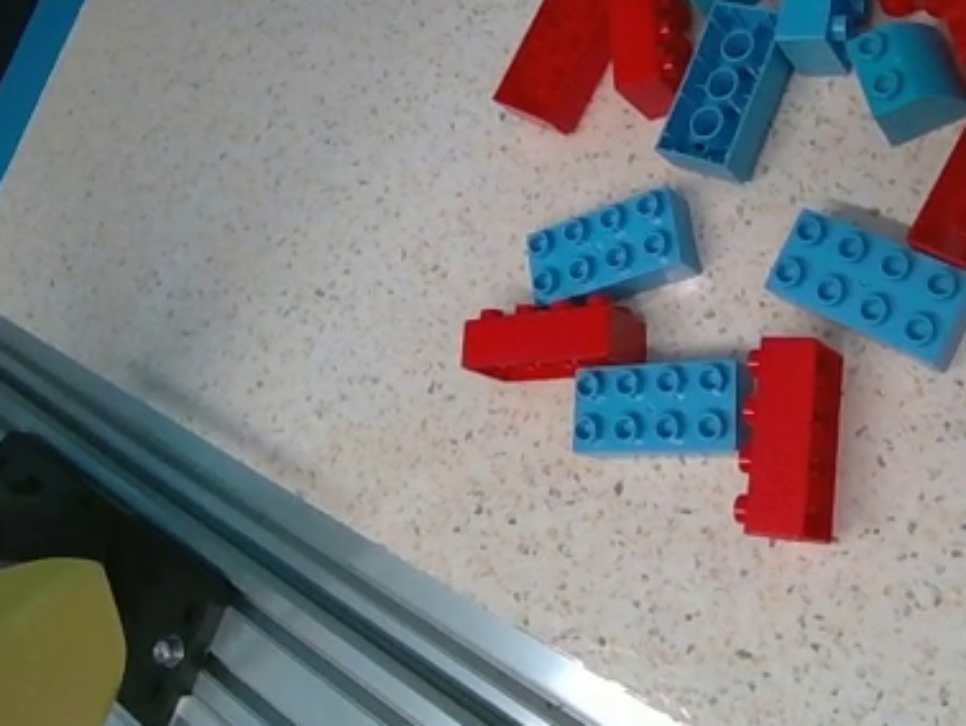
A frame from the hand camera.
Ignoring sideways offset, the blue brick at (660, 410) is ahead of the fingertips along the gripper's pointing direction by 221 mm.
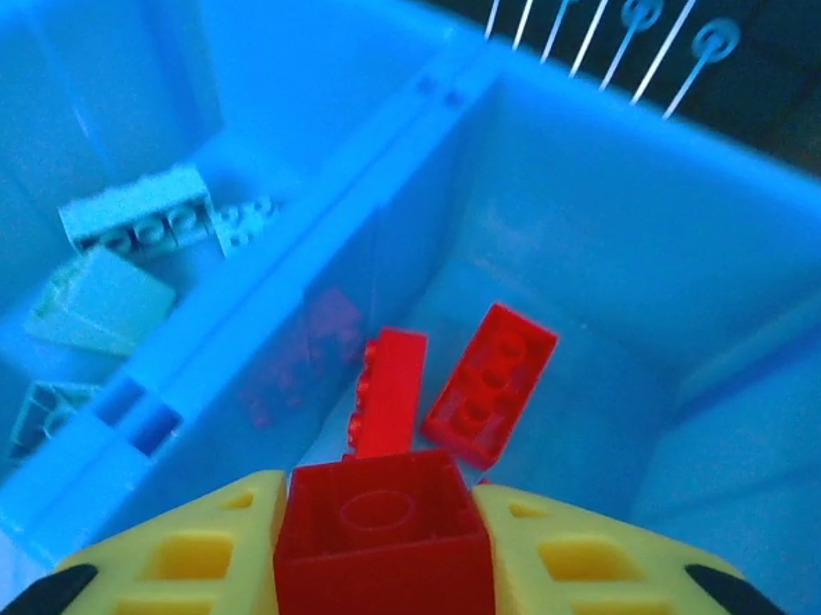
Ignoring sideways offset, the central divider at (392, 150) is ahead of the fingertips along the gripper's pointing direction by 100 mm.
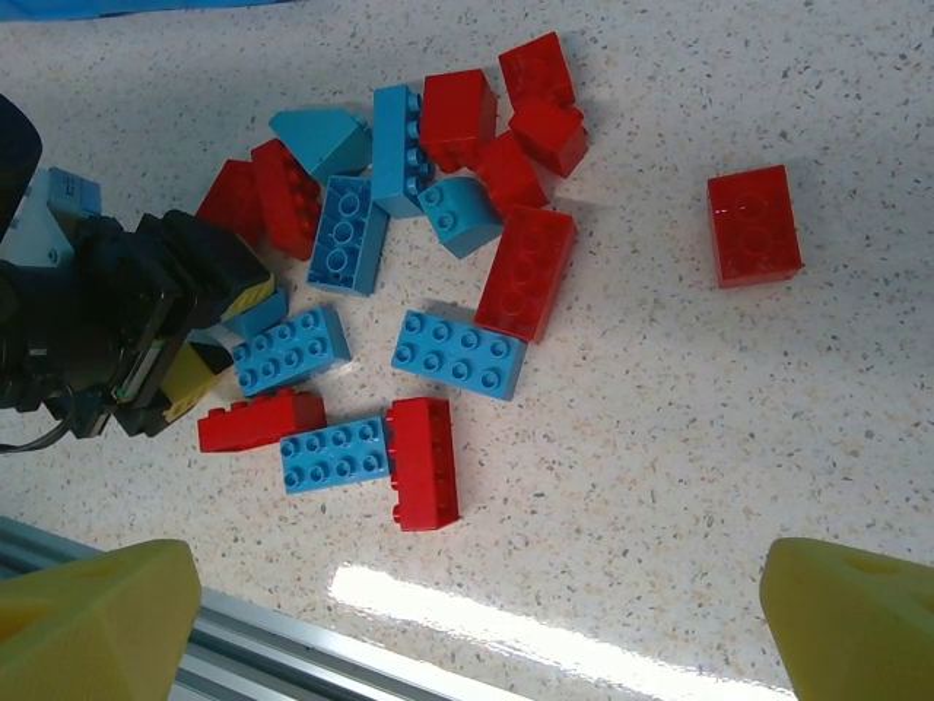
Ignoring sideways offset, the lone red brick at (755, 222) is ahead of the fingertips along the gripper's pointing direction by 183 mm.
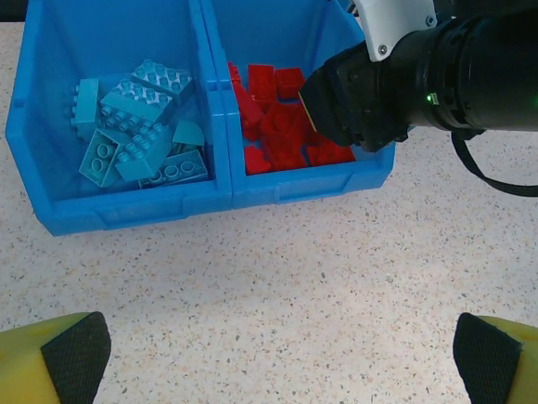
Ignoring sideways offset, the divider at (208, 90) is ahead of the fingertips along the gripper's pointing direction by 228 mm.
